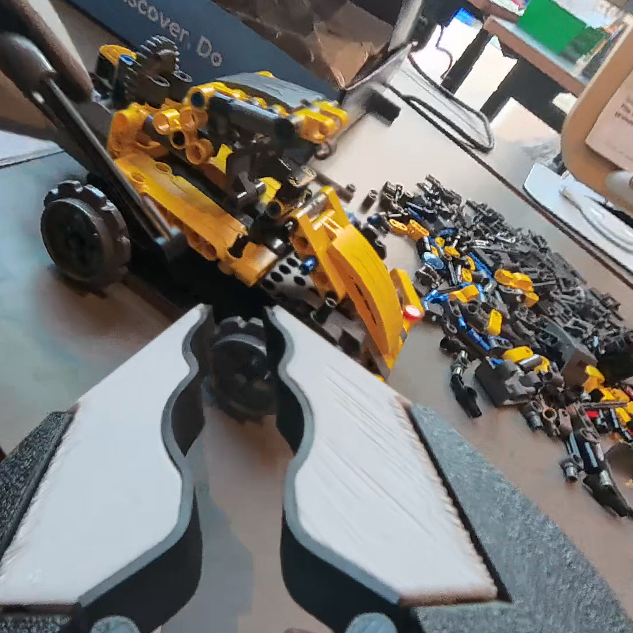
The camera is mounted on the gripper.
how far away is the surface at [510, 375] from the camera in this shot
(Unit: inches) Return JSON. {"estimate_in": 10.8}
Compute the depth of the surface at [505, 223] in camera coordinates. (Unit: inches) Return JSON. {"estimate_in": 20.1}
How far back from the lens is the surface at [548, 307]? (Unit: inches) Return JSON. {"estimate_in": 15.6}
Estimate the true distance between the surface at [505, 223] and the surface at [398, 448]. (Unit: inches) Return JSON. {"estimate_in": 18.2}
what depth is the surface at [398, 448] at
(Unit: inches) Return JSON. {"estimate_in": 3.5}
